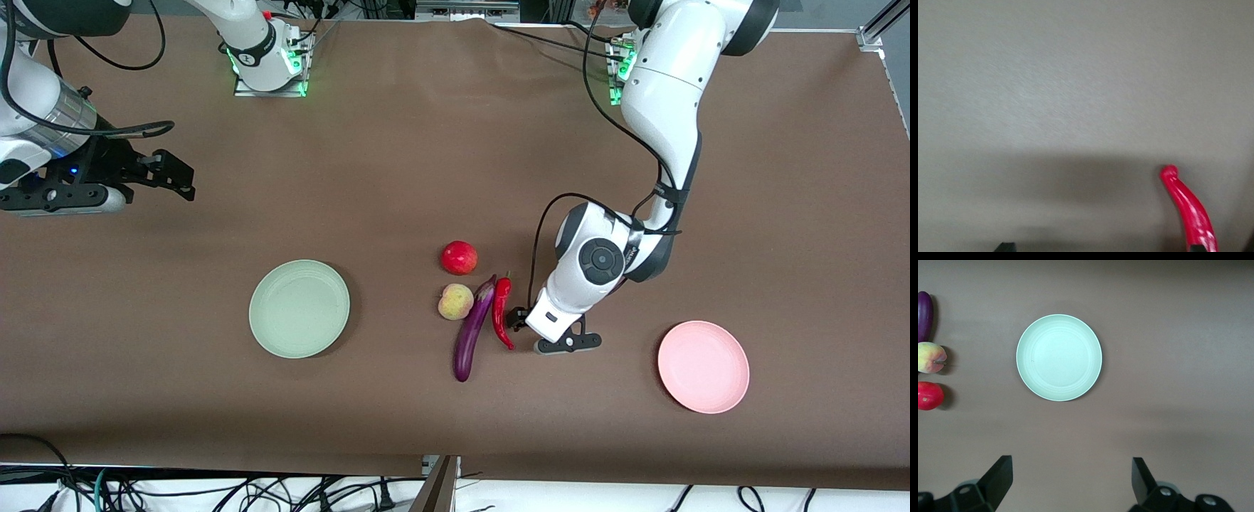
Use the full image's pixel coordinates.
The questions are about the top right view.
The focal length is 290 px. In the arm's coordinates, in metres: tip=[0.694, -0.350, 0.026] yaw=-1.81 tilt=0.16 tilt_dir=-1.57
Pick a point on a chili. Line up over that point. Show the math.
Chili: pixel (1189, 215)
Where the gripper would land: (1099, 229)
Gap right in the picture ≈ 0.059 m
Gap up in the picture ≈ 0.009 m
Picture right, in the arm's axes = (cos(yaw), sin(yaw)) = (cos(-1.81), sin(-1.81)) = (-0.237, -0.972)
Picture up, in the arm's axes = (-sin(yaw), cos(yaw)) = (0.972, -0.237)
Move = gap right × picture right + gap up × picture up = 0.059 × (-0.237, -0.972) + 0.009 × (0.972, -0.237) = (-0.005, -0.059) m
Goal = tip + move = (0.694, -0.350) + (-0.005, -0.059) = (0.689, -0.409) m
Distance to move = √((-0.005)² + (-0.059)²) = 0.059 m
Already lined up (within 0.02 m)? 0.059 ≥ 0.02, so no
